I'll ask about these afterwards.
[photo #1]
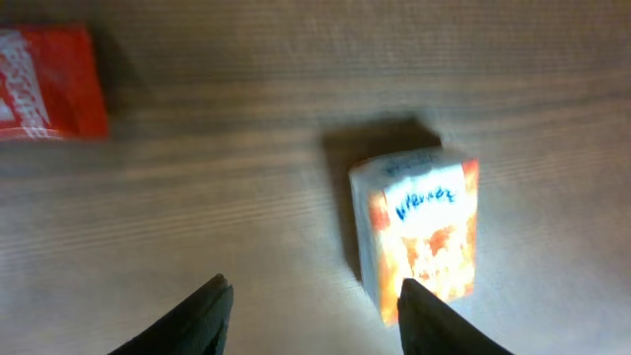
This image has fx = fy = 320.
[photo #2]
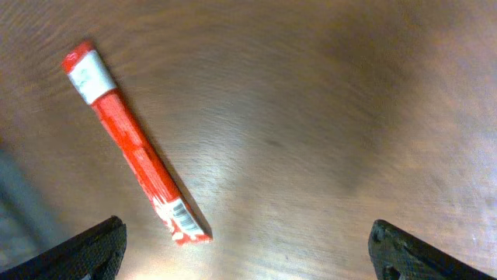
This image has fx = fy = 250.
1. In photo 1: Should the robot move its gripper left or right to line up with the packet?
left
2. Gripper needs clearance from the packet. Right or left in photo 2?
right
